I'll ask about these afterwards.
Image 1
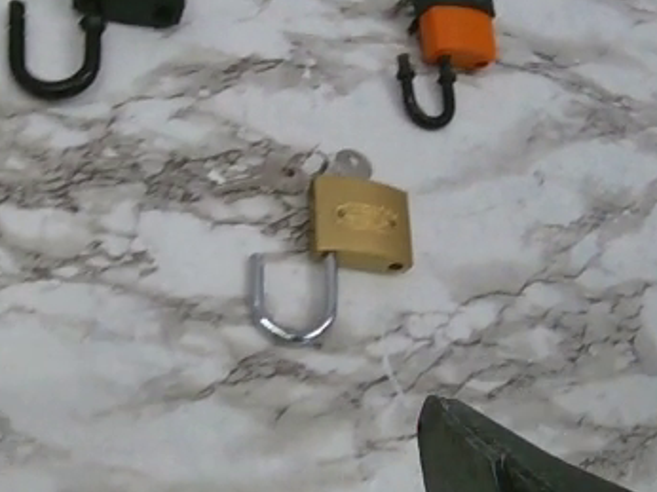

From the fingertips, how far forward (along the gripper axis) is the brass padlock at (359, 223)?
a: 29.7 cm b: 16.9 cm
b

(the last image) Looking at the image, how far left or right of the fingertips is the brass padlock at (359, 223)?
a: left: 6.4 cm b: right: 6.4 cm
b

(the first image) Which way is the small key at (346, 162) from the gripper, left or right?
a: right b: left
a

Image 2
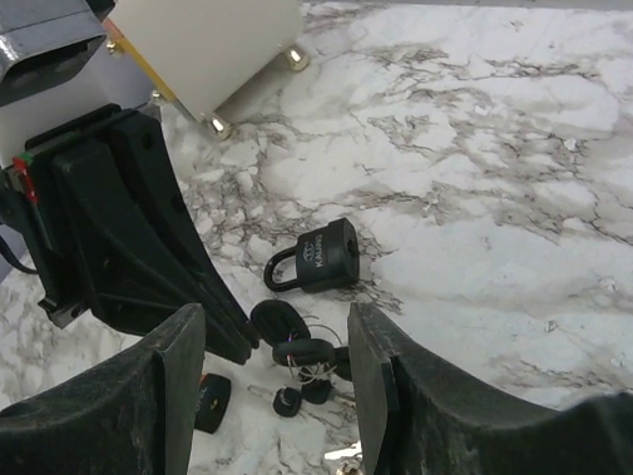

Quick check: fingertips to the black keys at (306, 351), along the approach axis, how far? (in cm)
2.1 cm

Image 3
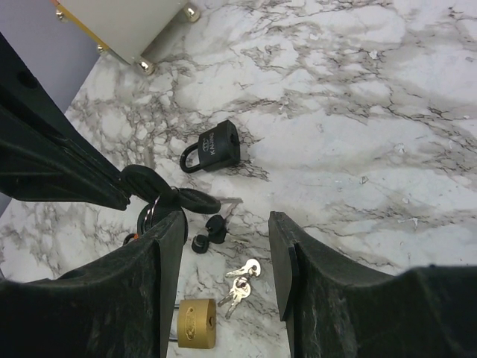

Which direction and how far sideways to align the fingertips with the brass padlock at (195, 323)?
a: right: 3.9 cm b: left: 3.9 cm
b

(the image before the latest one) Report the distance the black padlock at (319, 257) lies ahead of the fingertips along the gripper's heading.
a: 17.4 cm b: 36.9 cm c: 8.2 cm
a

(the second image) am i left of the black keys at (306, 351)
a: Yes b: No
a

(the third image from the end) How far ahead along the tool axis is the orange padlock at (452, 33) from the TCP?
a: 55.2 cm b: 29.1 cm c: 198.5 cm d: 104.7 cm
b

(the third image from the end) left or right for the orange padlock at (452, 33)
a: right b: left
a

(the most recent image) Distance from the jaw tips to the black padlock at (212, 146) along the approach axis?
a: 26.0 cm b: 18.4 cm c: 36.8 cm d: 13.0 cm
b

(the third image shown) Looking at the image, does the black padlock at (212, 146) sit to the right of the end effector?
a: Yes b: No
b

